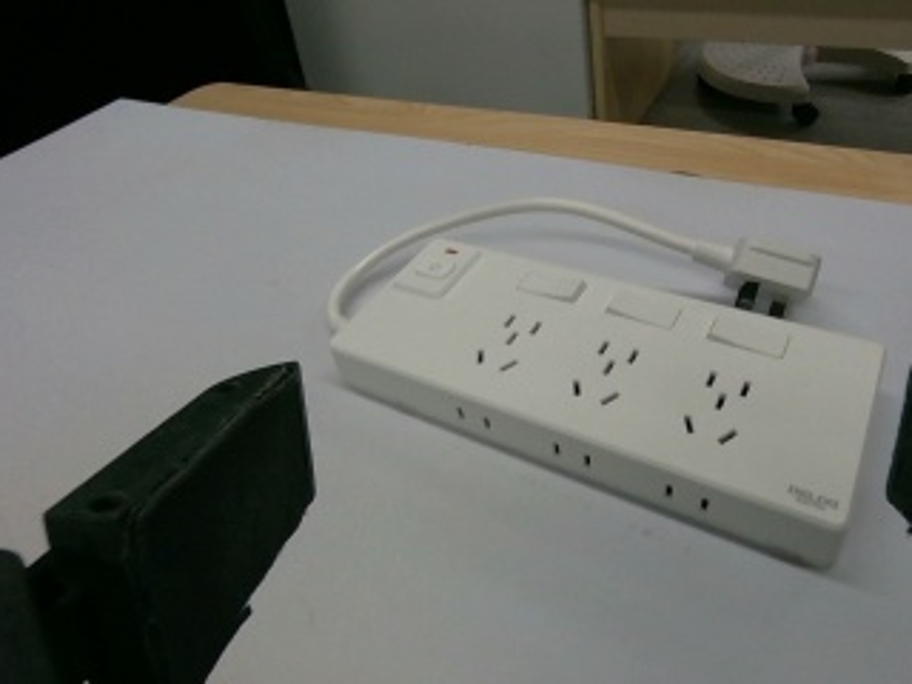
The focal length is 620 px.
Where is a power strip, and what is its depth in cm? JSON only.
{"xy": [685, 400], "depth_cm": 22.5}
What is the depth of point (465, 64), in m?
1.579
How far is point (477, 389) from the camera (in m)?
0.242
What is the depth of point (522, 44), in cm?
149.2
